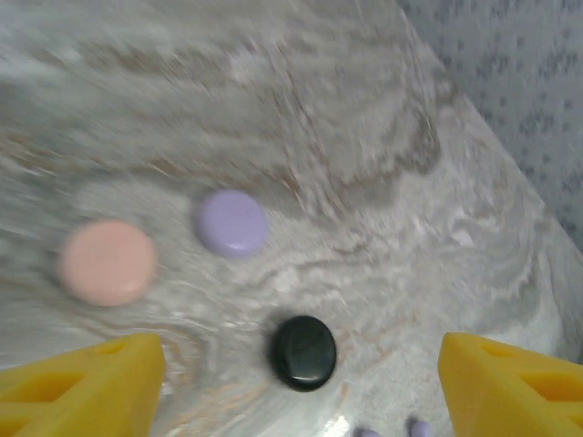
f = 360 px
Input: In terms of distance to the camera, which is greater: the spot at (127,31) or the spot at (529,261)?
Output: The spot at (529,261).
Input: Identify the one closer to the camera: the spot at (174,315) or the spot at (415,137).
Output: The spot at (174,315).
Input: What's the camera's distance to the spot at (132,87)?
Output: 26.9 centimeters.
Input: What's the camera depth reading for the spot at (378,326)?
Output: 29.5 centimeters.
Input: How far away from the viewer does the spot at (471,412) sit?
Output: 7.8 centimeters.
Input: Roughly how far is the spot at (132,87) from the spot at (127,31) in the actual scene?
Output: 5.7 centimeters.
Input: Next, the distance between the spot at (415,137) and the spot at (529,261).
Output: 21.6 centimeters.
